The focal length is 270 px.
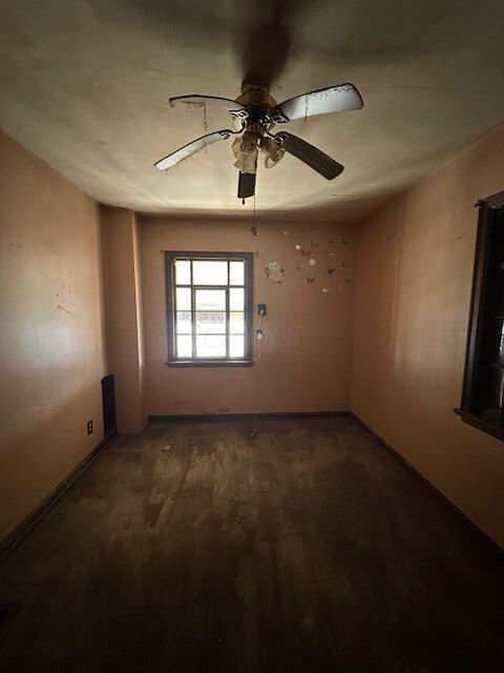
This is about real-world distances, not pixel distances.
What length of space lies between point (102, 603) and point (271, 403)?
2436 millimetres

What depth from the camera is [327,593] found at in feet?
4.66

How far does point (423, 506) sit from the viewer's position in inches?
79.9

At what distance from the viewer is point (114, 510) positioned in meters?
2.00

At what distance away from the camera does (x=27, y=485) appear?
181 centimetres

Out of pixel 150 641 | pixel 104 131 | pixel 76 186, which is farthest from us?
pixel 76 186

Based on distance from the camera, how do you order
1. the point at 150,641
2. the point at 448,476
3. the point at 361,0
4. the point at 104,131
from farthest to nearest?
the point at 448,476 → the point at 104,131 → the point at 150,641 → the point at 361,0

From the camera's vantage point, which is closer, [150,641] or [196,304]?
[150,641]

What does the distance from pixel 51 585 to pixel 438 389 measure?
108 inches

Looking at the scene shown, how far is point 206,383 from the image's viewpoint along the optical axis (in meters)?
3.44

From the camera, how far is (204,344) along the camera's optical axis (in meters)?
3.48

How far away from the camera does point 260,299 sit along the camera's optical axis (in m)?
3.37

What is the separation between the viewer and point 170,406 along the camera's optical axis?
344cm

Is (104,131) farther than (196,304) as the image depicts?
No

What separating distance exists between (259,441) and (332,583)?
1.58m

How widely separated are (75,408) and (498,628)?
9.84ft

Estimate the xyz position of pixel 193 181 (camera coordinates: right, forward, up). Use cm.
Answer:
(-47, 221, 126)

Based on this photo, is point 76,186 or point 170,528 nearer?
point 170,528

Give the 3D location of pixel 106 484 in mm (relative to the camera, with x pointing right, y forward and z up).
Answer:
(-1223, 2283, -1240)

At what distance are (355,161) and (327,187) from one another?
0.46 m

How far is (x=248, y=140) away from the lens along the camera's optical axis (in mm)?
1226

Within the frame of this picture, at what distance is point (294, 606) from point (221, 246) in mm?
3159

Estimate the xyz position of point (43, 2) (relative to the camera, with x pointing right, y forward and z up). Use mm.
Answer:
(-682, 889, 1091)
